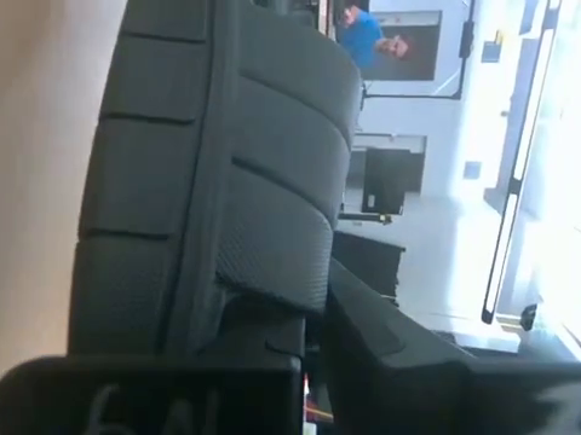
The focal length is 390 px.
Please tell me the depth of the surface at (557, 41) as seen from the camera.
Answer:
344.8 centimeters or so.
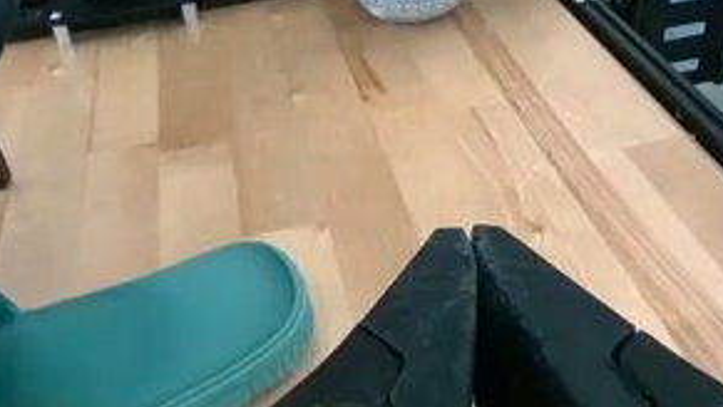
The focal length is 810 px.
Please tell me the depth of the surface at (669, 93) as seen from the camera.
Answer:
54.2 centimeters or so.
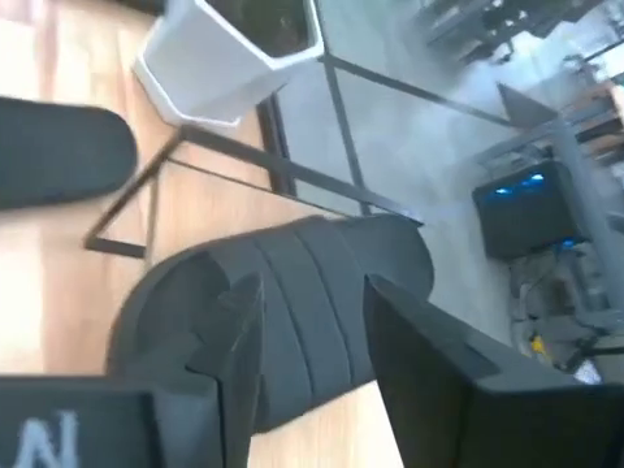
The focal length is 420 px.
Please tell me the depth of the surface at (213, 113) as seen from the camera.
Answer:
40.4 centimeters or so.
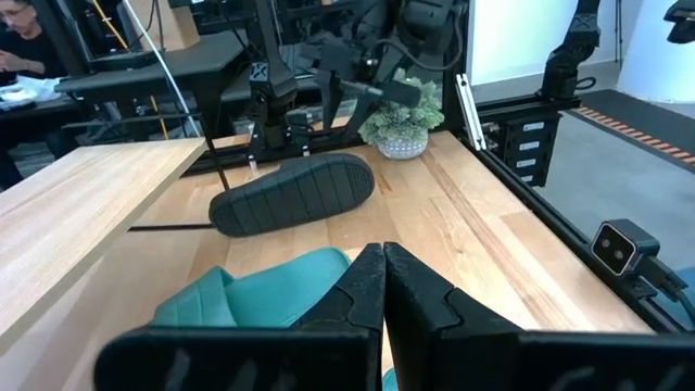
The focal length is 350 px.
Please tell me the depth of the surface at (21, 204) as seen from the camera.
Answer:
35.9 centimeters or so.
